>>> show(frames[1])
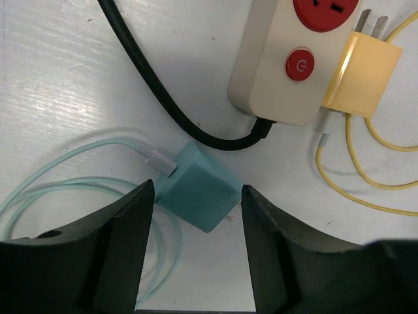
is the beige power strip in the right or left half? Right
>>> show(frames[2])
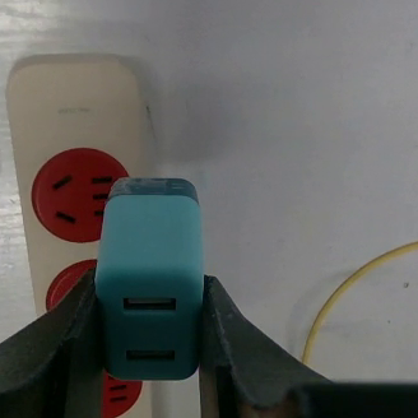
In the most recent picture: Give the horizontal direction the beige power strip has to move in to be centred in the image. Right
